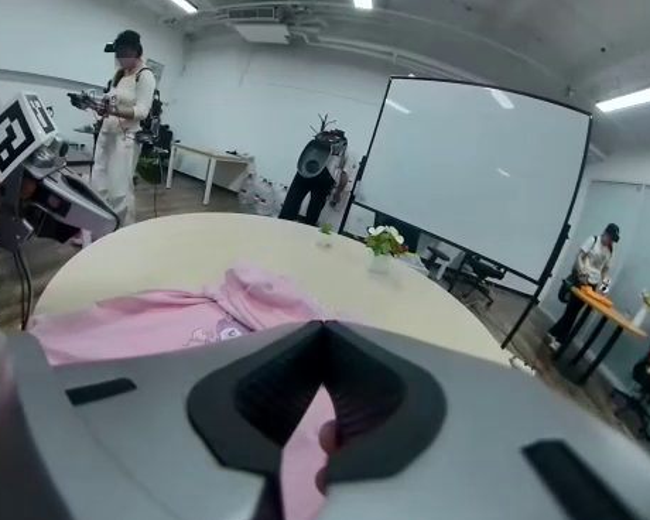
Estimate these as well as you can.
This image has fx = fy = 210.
Tell me how far into the scene the point at (250, 270) sits, measured from the camera. Tell me briefly.
Depth: 0.38 meters.
From the camera, how far is the point at (291, 67)? Tell me briefly.
2.64 meters or so.
The point at (182, 62) — depth? Tell me briefly.
The depth is 2.87 meters.
Estimate the depth separation of the point at (242, 198) relative to the point at (379, 202). Tell me briefly.
It's 2.11 meters farther away.
